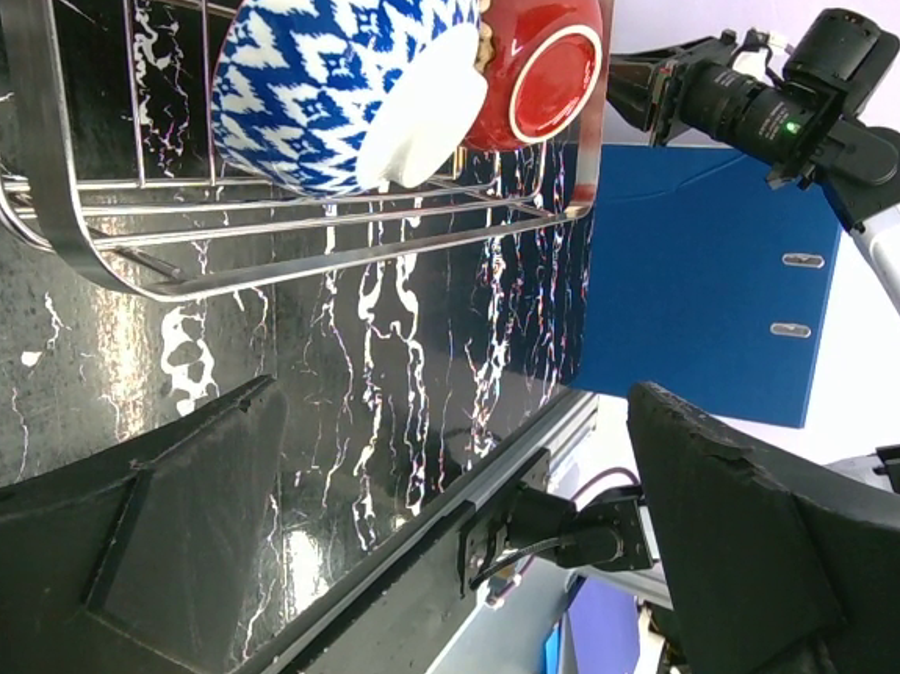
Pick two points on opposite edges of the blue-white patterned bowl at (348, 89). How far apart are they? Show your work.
Physical span ≈ 8.3 cm
Edges: (218, 64), (471, 64)
Span in pixels = 471 - 218 = 253 px
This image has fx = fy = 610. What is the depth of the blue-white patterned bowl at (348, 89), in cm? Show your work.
Distance = focal length · physical span / span in pixels = 610 · 8.3 / 253 = 20.0 cm
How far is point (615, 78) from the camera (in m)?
0.553
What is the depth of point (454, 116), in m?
0.221
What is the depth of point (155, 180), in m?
0.212
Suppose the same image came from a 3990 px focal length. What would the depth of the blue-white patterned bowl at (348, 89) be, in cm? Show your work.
Distance = focal length · physical span / span in pixels = 3990 · 8.3 / 253 = 130.9 cm
